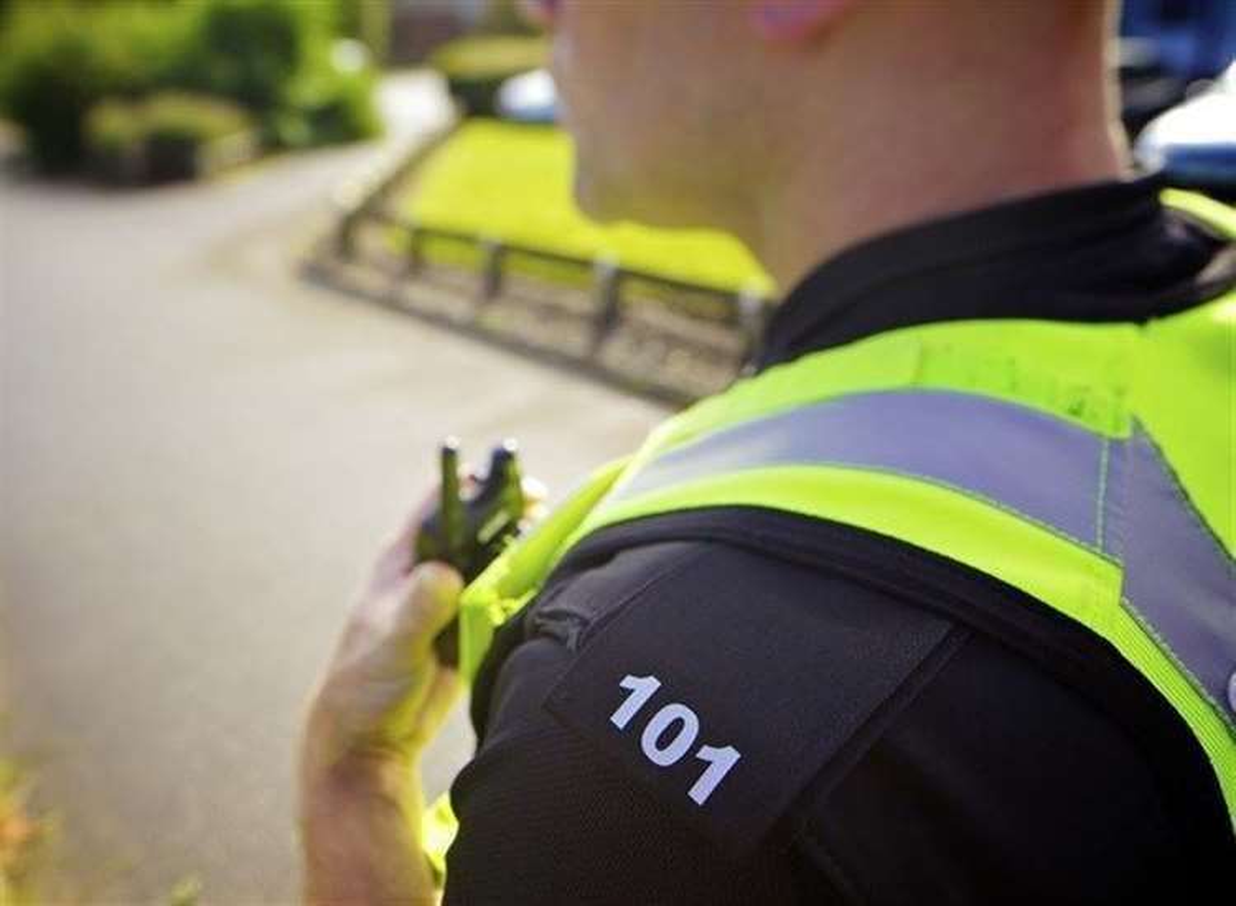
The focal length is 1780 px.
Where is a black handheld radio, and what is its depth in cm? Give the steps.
Pixel: (472, 523)
Endpoints: (435, 651), (503, 442)
Size in pixels = √((503 − 435)² + (651 − 442)²) = 220 px
True size ≈ 11.8 cm
Distance = focal length × true size / size in pixels = 1780 × 11.8 / 220 = 95.5 cm
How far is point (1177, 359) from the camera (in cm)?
80.5
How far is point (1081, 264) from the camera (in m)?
0.818
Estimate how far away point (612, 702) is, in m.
0.692
